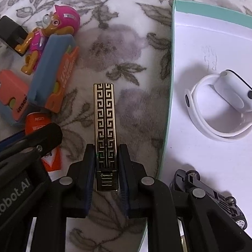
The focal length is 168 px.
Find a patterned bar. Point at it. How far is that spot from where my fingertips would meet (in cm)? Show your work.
Where the fingertips would meet: pixel (106, 151), depth ≈ 12.9 cm
Patterned bar: pixel (105, 120), depth ≈ 11.8 cm
Ahead = object depth - fingertip depth = 11.8 - 12.9 = -1.1 cm
Right of the fingertips ≈ -0.1 cm
Down from the fingertips ≈ -2.6 cm
Total distance = √(ahead² + right² + down²) = √((-1.1)² + (-0.1)² + (-2.6)²) = 2.8 cm
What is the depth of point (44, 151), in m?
0.104
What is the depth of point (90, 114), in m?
0.143
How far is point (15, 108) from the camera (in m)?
0.141
